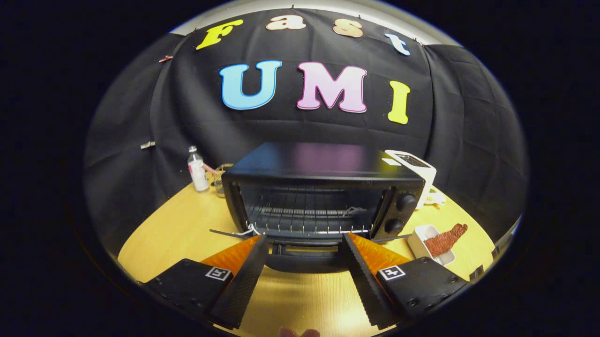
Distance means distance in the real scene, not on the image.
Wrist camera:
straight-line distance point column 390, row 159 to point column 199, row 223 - 51.5 centimetres.
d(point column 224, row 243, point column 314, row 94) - 75.2 centimetres.
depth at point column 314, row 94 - 64.0 centimetres.
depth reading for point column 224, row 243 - 27.9 centimetres.
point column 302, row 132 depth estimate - 71.0 centimetres.
